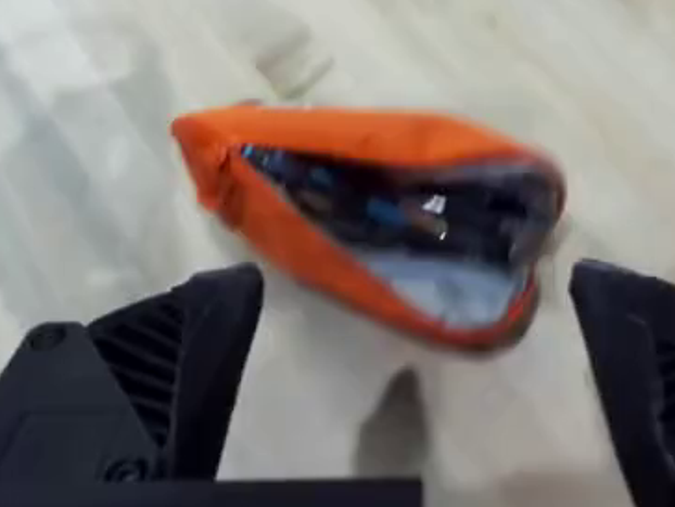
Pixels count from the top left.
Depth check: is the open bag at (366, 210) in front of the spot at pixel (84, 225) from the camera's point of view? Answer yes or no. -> Yes
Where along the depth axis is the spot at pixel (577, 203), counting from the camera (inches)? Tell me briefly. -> That's 15.9 inches.
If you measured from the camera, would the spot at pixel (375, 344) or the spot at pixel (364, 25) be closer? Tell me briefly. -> The spot at pixel (375, 344), by the look of it.
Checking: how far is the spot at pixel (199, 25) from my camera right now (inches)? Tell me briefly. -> That's 19.7 inches.
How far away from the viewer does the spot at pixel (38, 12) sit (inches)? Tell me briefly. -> Roughly 21.1 inches.
